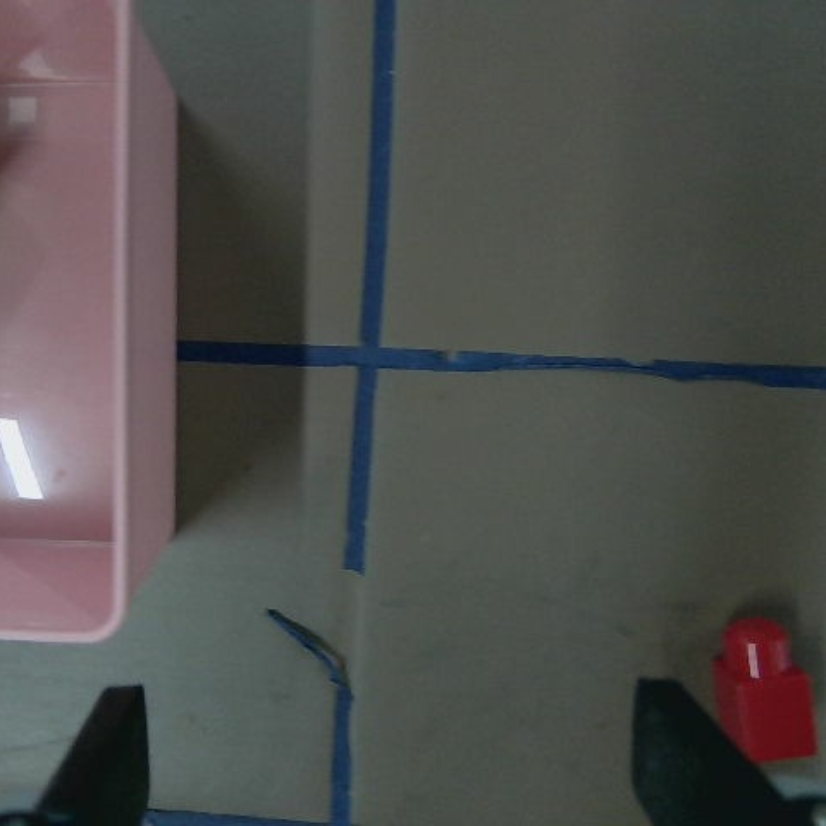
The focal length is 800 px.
(1) From end to end, how long is the red block? (in centimetres) No need to be exact. Leave out the unit.
Solution: 6
(2) please estimate depth for the red block
(in centimetres) No need to be exact. Leave out the unit.
Solution: 35
